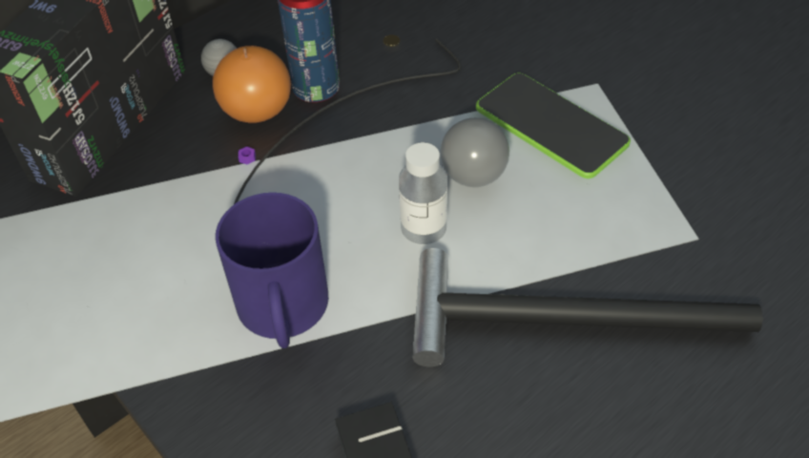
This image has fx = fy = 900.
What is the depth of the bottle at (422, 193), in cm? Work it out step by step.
Physical size ~ 4.4 cm
Edge pixels: (399, 193), (446, 193)
Apparent size = 446 - 399 = 47 px
Depth = focal length * physical size / apparent size = 900 * 4.4 / 47 = 84.3 cm
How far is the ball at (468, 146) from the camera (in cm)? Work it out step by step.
Physical size ~ 6.7 cm
Edge pixels: (450, 128), (499, 177)
Apparent size = sqrt((499 - 450)**2 + (177 - 128)**2) = 69 px
Depth = focal length * physical size / apparent size = 900 * 6.7 / 69 = 87.4 cm
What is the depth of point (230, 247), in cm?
79.1
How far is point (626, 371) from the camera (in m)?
0.776
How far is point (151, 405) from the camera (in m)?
0.768
